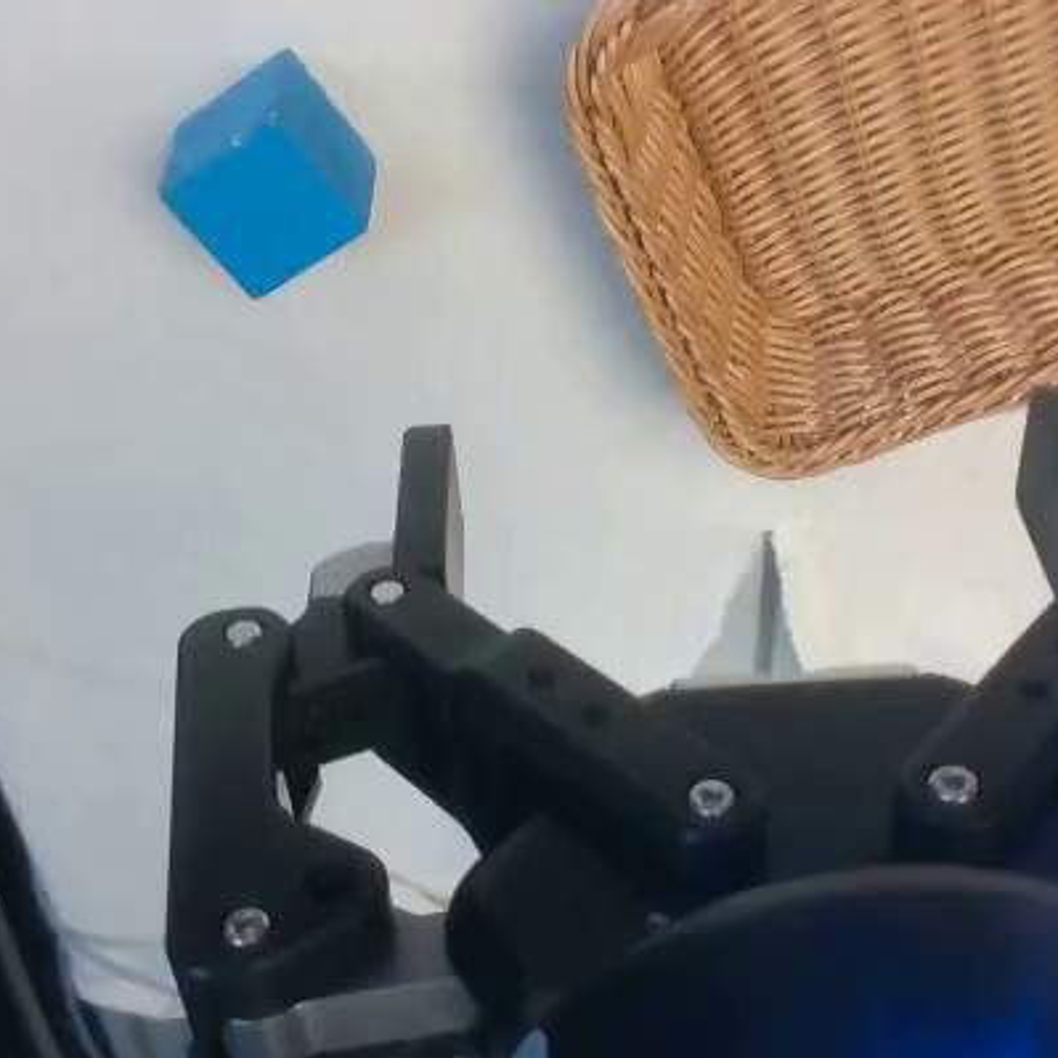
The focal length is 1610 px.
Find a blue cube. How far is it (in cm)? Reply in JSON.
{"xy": [269, 173], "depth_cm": 52.2}
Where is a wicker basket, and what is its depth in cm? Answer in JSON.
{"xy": [937, 213], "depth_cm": 57.6}
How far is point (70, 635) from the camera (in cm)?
74.3
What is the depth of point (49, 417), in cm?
65.4
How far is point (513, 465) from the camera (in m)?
0.673
